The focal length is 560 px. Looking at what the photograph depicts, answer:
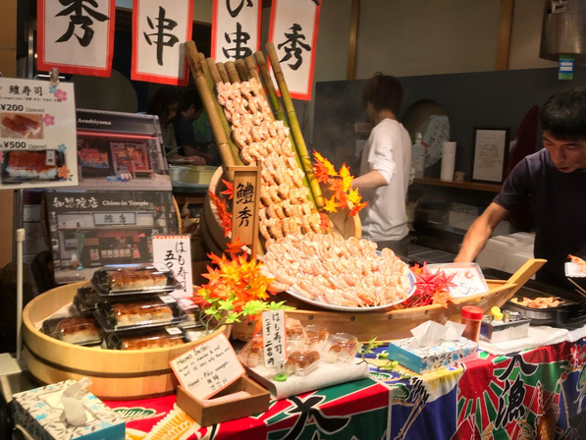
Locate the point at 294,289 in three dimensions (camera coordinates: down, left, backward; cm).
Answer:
(23, -1, -185)

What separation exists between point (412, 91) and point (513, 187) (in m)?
2.72

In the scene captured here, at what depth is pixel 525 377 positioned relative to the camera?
1949mm

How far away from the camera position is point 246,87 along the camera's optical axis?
8.17ft

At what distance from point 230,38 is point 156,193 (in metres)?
0.92

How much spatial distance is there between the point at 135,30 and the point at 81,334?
1465 mm

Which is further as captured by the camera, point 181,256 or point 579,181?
point 579,181

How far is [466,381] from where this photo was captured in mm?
1784

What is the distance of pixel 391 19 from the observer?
226 inches

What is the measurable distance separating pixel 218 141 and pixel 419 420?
4.31ft

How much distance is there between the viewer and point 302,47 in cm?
297

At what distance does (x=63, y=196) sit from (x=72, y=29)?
706mm

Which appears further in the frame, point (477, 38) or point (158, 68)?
point (477, 38)

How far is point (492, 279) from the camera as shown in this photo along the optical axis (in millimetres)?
2487

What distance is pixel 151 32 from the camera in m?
2.49

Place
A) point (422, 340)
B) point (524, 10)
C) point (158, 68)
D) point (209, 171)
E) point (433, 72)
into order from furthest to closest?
point (433, 72)
point (524, 10)
point (209, 171)
point (158, 68)
point (422, 340)

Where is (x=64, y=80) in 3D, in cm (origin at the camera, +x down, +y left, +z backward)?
(-46, 75, -187)

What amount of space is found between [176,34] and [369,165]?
1.45 meters

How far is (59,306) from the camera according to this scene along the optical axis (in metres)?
1.82

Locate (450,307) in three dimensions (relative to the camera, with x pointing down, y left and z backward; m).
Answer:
(0.32, -0.57, -2.00)

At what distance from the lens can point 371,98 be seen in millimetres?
3667

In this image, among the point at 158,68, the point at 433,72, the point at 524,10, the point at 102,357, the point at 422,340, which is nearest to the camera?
the point at 102,357

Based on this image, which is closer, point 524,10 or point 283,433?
point 283,433
